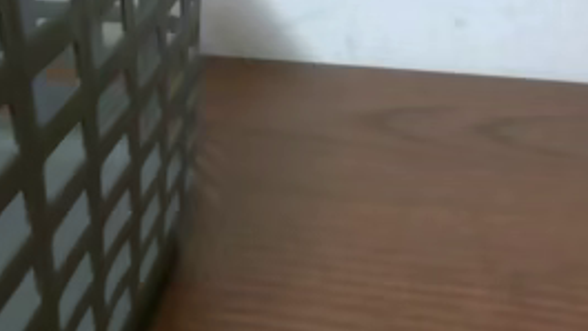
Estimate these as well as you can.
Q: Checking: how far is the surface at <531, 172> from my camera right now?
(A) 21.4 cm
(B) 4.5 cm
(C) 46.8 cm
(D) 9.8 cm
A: C
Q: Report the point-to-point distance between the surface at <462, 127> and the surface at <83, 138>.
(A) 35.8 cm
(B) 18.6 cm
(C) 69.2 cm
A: A
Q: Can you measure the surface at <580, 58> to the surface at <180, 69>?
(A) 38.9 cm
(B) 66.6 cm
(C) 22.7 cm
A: A
